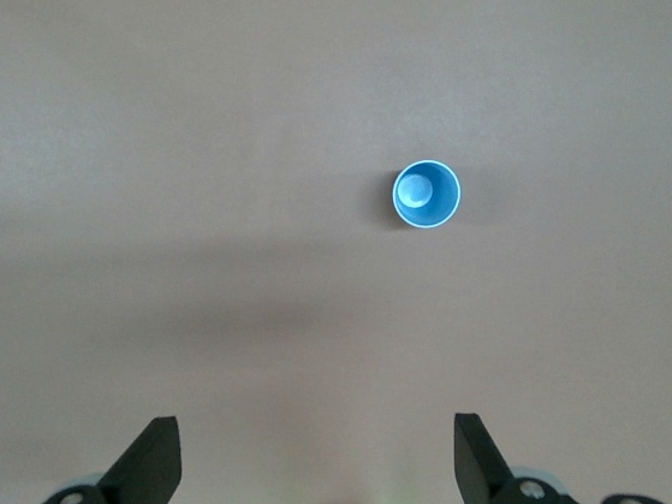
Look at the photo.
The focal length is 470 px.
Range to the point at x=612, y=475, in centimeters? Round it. 70 centimeters, roughly.
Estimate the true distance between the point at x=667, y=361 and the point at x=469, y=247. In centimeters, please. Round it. Around 35 centimeters.
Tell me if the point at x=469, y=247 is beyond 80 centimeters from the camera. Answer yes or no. No
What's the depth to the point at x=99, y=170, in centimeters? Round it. 66 centimeters.
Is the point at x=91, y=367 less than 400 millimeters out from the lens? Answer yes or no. No
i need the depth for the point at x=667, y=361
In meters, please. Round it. It's 0.67 meters away.
